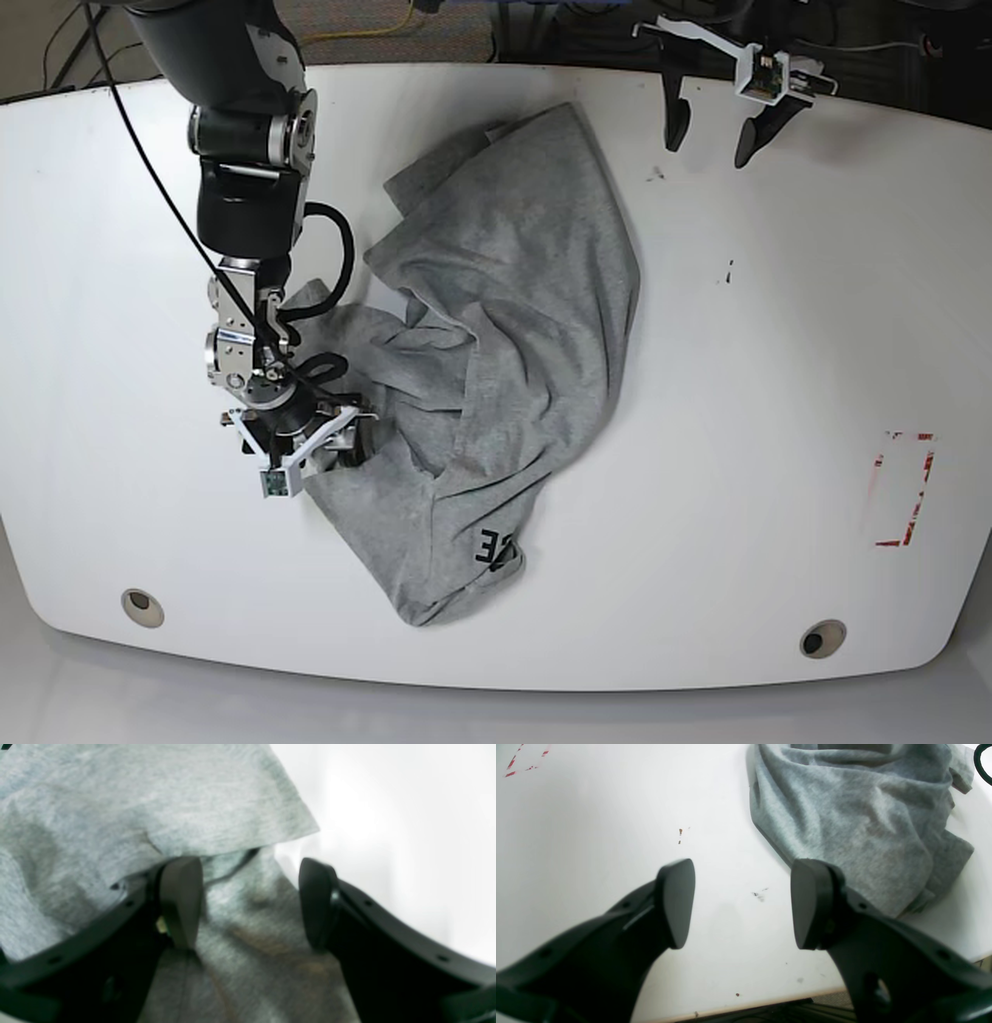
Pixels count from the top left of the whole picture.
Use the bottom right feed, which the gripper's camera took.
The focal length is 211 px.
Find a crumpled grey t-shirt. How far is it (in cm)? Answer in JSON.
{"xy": [856, 821], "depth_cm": 22.6}
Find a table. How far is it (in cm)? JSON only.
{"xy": [593, 840], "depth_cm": 25.9}
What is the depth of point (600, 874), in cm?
23.6
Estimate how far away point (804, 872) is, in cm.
9.1
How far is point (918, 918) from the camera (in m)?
0.200
